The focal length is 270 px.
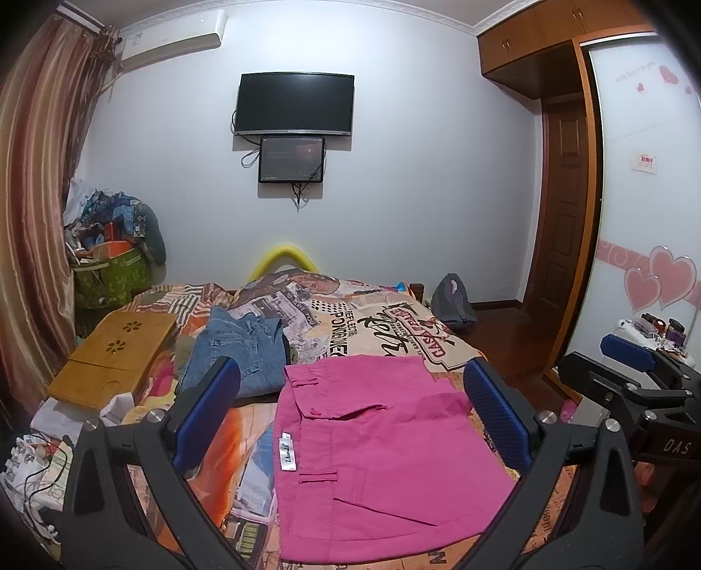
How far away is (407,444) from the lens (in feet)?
1.047

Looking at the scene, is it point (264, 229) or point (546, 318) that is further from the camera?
point (546, 318)

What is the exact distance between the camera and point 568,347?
1.095 m

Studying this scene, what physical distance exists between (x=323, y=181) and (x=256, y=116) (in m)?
0.603

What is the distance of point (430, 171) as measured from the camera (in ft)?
5.605

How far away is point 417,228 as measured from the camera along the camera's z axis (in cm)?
183.1

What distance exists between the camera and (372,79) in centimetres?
141.4

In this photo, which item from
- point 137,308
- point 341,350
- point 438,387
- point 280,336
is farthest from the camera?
point 137,308

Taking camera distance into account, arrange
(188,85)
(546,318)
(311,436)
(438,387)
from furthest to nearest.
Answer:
1. (546,318)
2. (188,85)
3. (438,387)
4. (311,436)

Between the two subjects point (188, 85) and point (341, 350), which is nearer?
point (341, 350)

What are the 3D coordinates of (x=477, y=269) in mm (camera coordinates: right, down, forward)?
(1045, -108, 2052)

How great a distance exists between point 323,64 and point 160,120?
115.6cm

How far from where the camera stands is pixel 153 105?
116.1 cm

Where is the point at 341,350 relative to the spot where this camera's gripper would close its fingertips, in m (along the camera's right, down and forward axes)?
(-0.021, 0.114, 0.451)

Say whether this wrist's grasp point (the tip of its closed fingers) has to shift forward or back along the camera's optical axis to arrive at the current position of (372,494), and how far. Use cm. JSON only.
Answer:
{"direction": "forward", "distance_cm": 9.5}

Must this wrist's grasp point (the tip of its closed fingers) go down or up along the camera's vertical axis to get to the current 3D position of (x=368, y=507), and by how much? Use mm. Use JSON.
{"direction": "down", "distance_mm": 199}

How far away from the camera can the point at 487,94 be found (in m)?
1.560

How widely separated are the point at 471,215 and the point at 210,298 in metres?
1.841

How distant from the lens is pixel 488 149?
5.646 ft

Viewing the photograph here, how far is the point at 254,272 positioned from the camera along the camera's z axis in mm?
1708

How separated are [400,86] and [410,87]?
0.248ft

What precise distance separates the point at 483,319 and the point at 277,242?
1.703 m

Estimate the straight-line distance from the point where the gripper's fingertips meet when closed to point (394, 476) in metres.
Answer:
0.236

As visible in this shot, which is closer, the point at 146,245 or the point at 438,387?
the point at 438,387

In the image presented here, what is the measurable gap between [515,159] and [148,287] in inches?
116.99

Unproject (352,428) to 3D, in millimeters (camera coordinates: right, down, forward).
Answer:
(2, 210, 347)

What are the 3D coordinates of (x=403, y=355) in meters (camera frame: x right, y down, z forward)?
(0.122, 0.170, 0.602)
